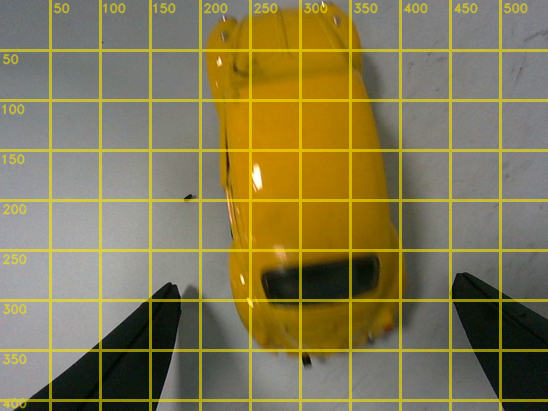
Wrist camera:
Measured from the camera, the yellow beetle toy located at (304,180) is 3.0 inches away.
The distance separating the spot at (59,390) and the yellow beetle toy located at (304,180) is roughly 2.4 inches.
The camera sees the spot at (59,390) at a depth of 2.4 inches.
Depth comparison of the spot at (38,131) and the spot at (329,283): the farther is the spot at (38,131).
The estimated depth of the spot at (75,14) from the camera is 5.0 inches.
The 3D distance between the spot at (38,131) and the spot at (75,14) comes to 1.9 inches.
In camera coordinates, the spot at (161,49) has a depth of 4.8 inches.
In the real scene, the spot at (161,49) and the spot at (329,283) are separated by 4.0 inches, point to point.
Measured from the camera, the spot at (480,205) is 4.5 inches away.
